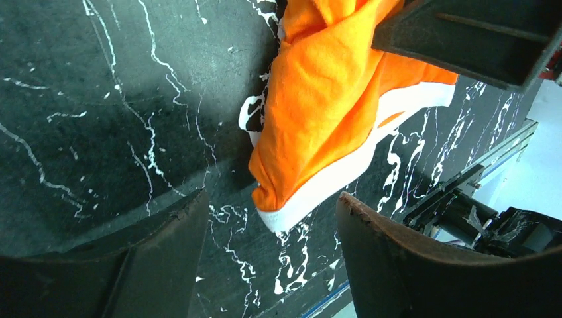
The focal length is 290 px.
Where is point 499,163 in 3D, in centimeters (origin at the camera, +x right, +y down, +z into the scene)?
(41.7, 0.3, 52.8)

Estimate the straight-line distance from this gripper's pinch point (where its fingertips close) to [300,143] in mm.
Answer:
31

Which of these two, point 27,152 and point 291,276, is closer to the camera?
point 27,152

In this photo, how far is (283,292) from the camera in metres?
0.28

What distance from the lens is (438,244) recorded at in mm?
82

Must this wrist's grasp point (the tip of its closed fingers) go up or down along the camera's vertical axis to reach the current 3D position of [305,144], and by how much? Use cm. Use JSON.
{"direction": "up", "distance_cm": 2.6}

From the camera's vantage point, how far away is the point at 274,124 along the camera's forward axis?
5.92 inches

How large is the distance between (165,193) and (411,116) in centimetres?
22.9

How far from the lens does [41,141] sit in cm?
11.3

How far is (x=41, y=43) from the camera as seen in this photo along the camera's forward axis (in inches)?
3.95

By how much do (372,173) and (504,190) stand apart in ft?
1.84

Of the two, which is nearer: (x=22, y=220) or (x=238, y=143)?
(x=22, y=220)

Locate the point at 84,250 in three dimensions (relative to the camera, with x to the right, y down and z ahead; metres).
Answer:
(-0.048, 0.022, 0.072)

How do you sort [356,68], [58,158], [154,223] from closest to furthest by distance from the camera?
[154,223]
[58,158]
[356,68]

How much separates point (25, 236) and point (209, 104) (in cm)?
10.1

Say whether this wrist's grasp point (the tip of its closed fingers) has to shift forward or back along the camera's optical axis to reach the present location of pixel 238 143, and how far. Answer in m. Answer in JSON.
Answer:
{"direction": "forward", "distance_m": 0.020}

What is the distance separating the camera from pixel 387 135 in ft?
0.86

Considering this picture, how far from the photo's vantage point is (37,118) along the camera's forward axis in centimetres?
10.9

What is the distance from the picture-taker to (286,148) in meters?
0.15

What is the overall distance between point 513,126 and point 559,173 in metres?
0.17

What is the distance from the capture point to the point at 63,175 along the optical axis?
12.3 centimetres

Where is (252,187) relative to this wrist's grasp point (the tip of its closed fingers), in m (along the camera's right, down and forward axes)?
(-0.013, -0.001, 0.043)

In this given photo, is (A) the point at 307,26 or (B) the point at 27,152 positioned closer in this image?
(B) the point at 27,152

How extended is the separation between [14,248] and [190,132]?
0.09 meters

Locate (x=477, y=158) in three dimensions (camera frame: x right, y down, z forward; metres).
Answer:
(0.319, -0.006, 0.448)

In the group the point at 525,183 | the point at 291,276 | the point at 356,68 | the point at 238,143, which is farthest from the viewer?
the point at 525,183

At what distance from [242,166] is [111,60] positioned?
0.09 metres
